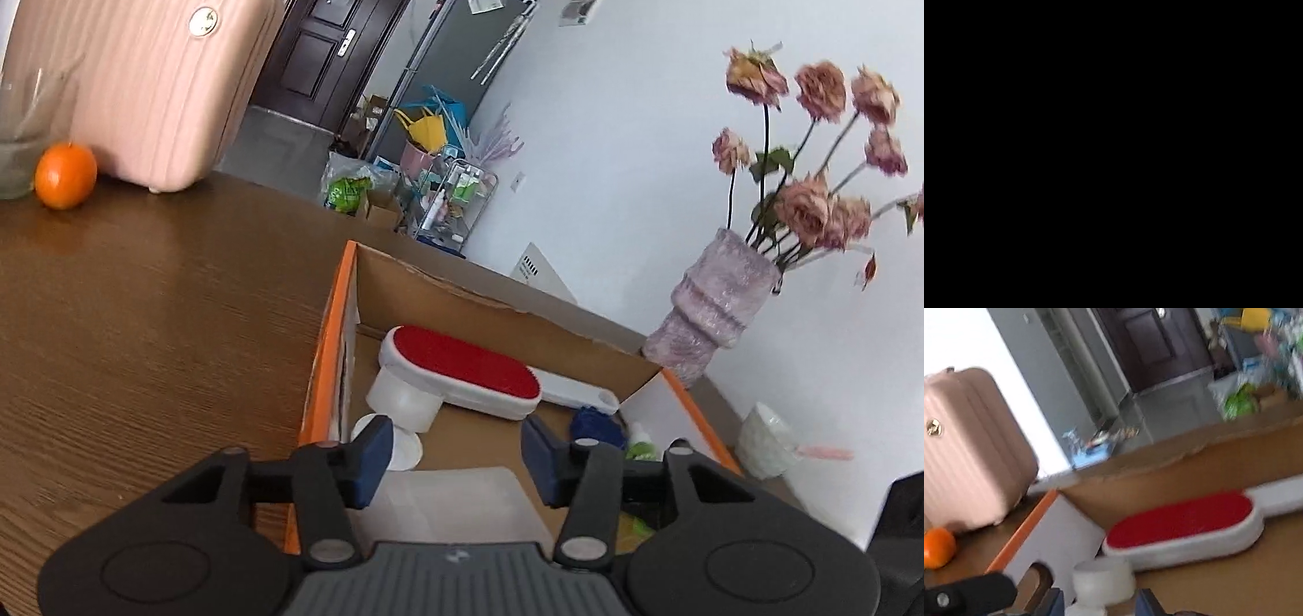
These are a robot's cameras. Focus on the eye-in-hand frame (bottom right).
Pixel [1232, 336] is how far from the camera (cm)? A rough figure will do.
=> 275 cm
Depth reading at pixel [951, 526] (cm)? A rough figure will do.
=> 56 cm
camera to pixel [1265, 562] distance pls
Report lengths in cm. A rough figure will do.
=> 24 cm
Estimate how far from the lens pixel [1284, 506] is. Report lengths in cm. A rough figure will do.
=> 26 cm
So how far is pixel [937, 447] from pixel [1284, 506] (cm)? A rough figure will do.
=> 45 cm
Between pixel [1265, 562] and pixel [951, 526], what's the distance (cm)? A rough figure will do.
=> 49 cm
Check whether the distance from the camera to pixel [1251, 374] exceeds 100 cm.
=> Yes
